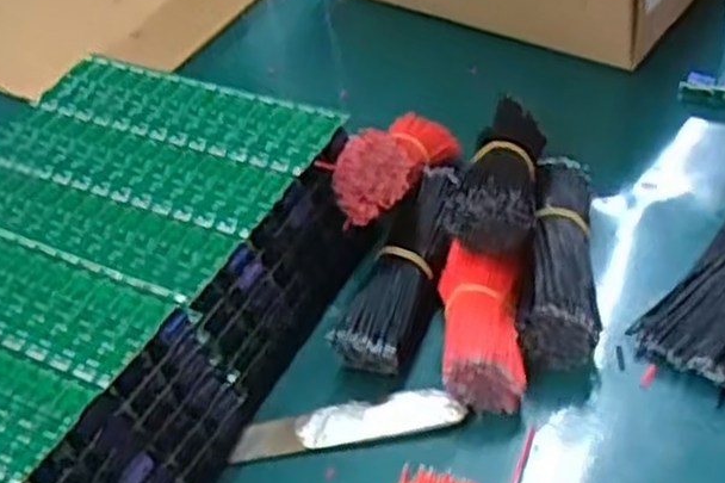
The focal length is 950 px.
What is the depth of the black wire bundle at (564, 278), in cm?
41.4
